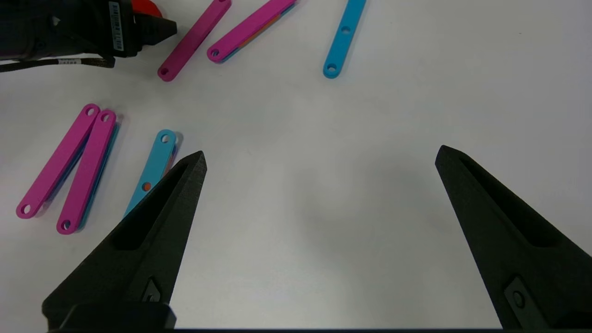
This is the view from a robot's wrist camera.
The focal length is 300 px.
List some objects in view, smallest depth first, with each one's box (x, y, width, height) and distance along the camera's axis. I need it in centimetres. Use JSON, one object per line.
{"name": "magenta plastic strip", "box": [56, 110, 60, 124], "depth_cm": 28.1}
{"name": "magenta plastic strip", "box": [16, 104, 84, 115], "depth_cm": 29.2}
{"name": "blue plastic strip", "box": [124, 130, 52, 86], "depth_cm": 29.3}
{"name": "blue plastic strip", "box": [323, 0, 43, 79], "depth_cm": 31.2}
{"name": "magenta plastic strip", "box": [207, 0, 89, 63], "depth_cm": 32.7}
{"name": "magenta plastic strip", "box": [157, 0, 75, 82], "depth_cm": 33.1}

